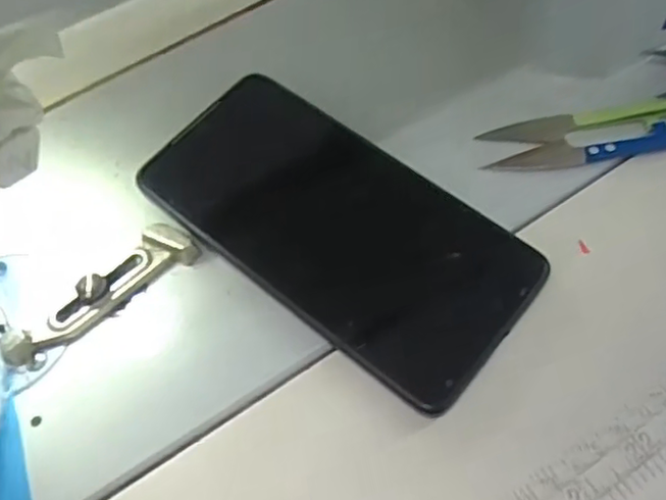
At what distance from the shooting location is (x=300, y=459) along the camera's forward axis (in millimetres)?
238

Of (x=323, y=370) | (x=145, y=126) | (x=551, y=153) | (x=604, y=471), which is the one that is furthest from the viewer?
(x=145, y=126)

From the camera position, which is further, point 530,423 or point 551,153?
point 551,153

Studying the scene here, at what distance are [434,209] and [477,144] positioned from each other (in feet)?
0.161

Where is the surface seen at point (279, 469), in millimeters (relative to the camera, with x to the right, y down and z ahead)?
(-19, 78, 237)

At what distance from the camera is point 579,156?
0.276 meters

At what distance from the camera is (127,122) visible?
0.318 m

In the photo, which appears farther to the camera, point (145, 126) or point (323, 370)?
point (145, 126)

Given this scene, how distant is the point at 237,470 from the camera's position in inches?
9.39

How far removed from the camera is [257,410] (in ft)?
0.814

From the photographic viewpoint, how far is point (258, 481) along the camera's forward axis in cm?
23.6

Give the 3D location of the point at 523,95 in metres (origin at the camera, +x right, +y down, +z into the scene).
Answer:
(0.087, -0.071, 0.298)

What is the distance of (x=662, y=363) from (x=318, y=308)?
129 mm

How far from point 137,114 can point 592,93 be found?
0.210 m

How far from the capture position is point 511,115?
293 mm

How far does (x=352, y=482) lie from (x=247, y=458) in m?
0.039

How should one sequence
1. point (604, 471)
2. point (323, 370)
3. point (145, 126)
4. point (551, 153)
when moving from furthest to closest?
point (145, 126) → point (551, 153) → point (323, 370) → point (604, 471)

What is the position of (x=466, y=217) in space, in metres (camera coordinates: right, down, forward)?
(0.053, -0.013, 0.259)

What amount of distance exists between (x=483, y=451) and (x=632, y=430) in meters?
0.053

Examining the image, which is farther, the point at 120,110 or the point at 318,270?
the point at 120,110

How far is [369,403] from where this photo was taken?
24.4 centimetres

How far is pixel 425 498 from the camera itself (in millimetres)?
227

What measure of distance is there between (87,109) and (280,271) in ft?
0.444
